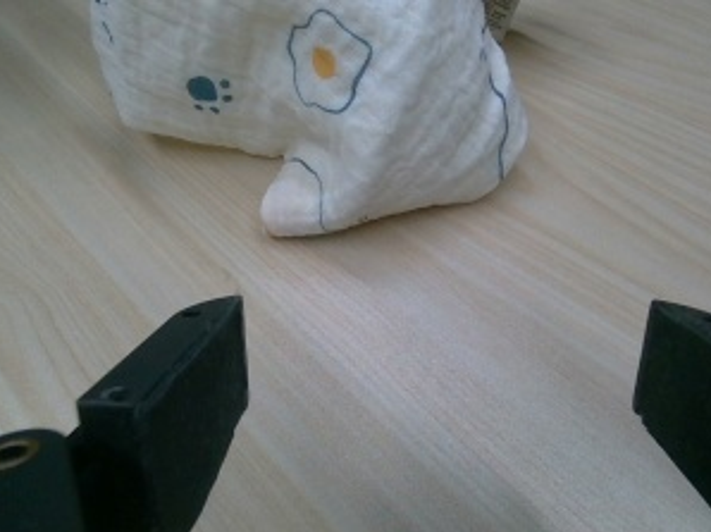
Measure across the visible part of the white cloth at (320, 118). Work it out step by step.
Real span ~ 14.9 cm
Opposite edges: (122, 118), (523, 118)
Apparent span = 523 - 122 = 401 px
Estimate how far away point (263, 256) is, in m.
0.178
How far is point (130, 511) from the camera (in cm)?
6.5
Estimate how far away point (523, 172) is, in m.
0.204
